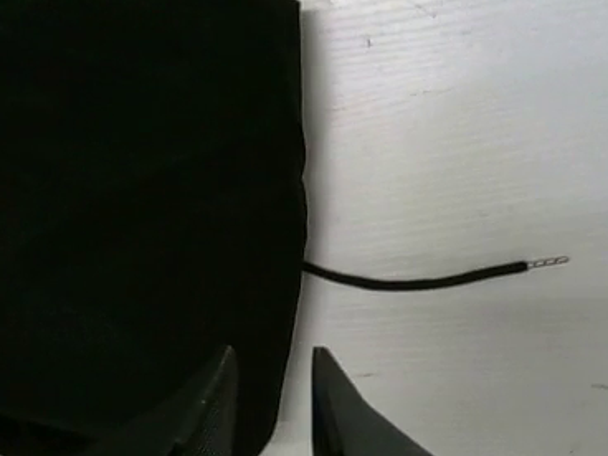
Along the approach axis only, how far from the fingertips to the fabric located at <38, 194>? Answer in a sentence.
Looking down the gripper's axis, the fingertips are behind the fabric located at <38, 194> by 138 mm.
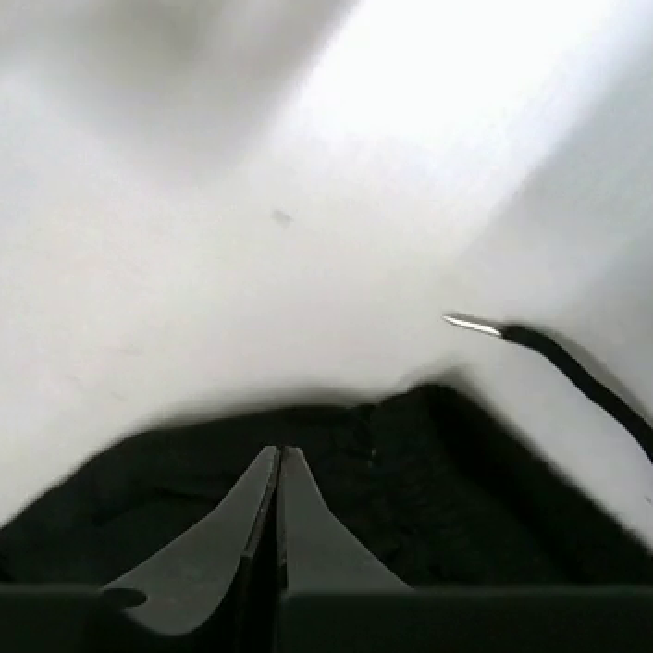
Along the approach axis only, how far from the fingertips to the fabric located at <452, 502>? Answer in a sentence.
Looking down the gripper's axis, the fingertips are behind the fabric located at <452, 502> by 44 mm.
